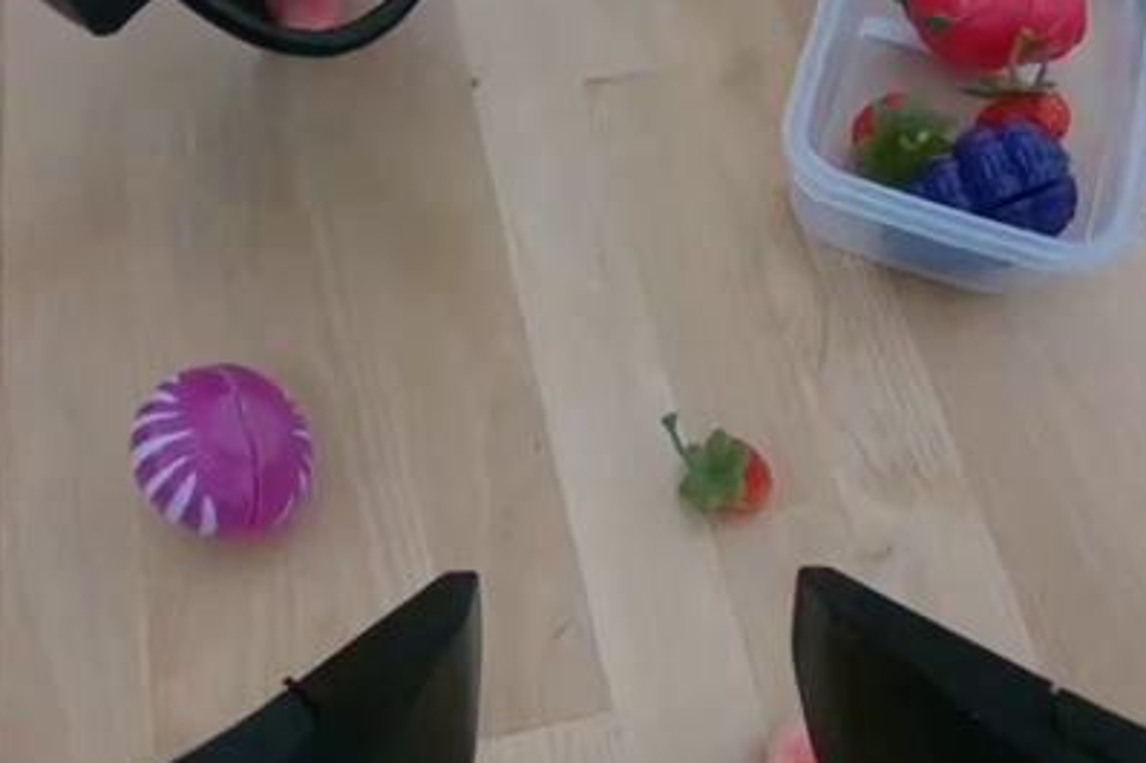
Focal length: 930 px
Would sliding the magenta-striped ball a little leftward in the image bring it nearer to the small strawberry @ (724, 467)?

no

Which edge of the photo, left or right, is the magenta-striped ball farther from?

right

